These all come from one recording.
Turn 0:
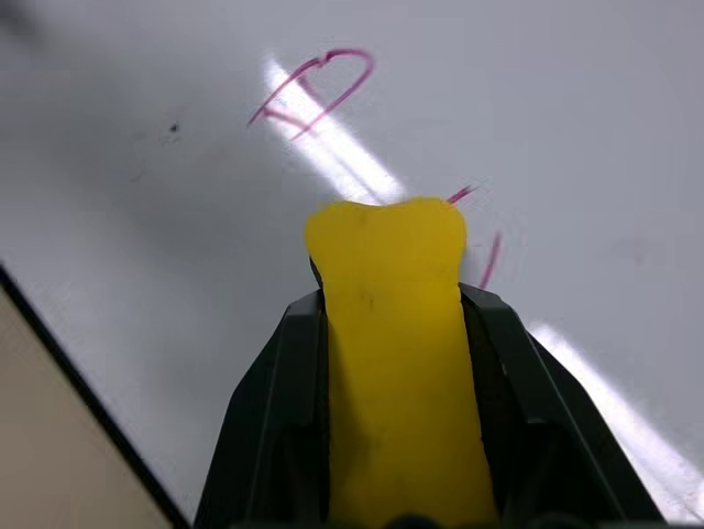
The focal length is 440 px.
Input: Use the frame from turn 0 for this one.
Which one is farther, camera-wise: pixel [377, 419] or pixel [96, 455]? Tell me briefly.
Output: Pixel [96, 455].
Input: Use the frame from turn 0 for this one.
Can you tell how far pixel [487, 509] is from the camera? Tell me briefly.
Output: About 2.8 in.
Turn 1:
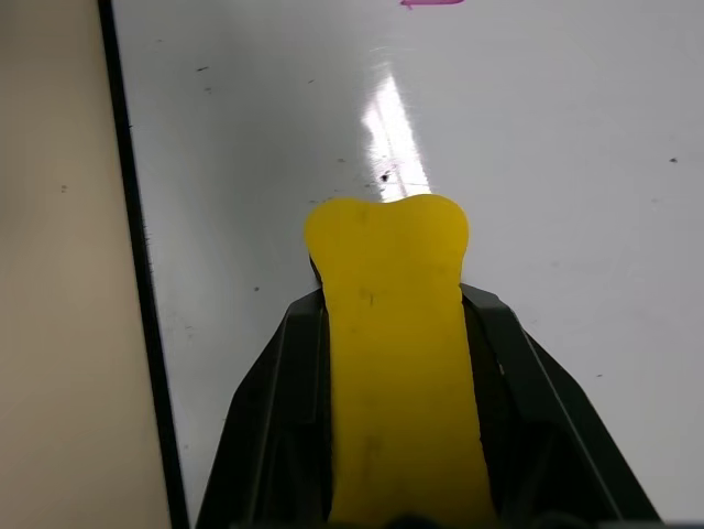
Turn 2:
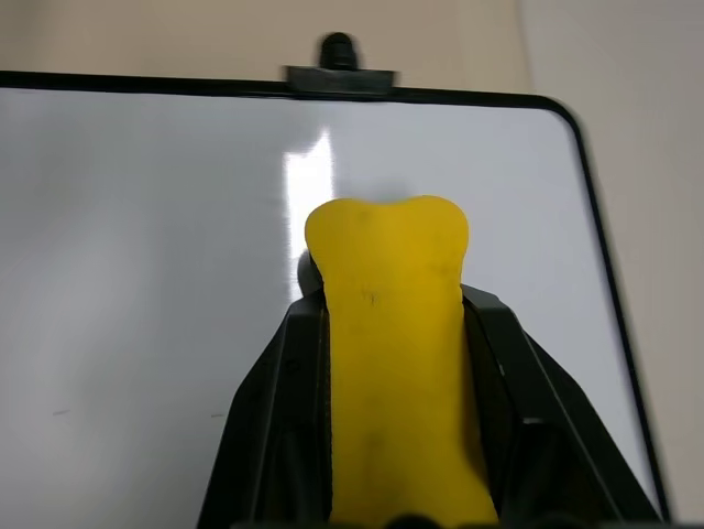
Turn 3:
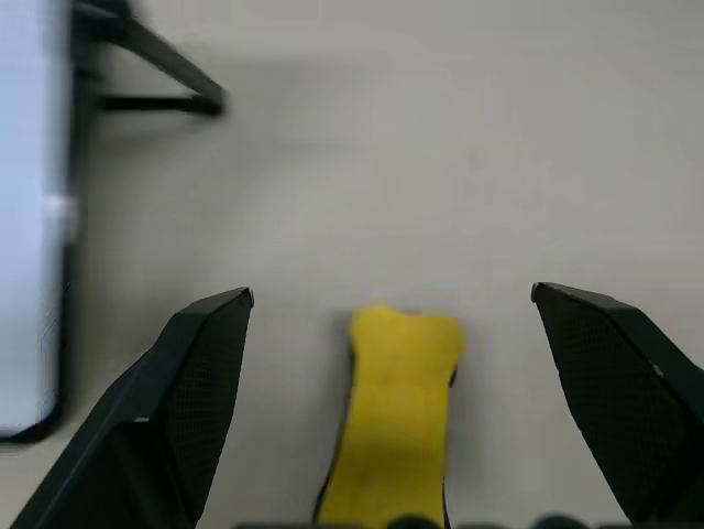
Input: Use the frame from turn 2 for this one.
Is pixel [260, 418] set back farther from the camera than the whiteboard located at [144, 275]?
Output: No.
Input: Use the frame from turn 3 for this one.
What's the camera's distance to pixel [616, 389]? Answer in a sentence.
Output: Pixel [616, 389] sits about 2.9 in away.
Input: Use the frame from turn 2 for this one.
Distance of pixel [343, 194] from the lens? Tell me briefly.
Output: Around 4.4 in.
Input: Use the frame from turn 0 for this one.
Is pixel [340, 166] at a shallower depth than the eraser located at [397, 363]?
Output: No.
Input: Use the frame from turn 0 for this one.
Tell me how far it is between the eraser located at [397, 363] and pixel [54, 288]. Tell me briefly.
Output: roughly 4.2 in
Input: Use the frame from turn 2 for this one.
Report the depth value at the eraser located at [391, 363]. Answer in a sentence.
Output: It's 3.2 in away.
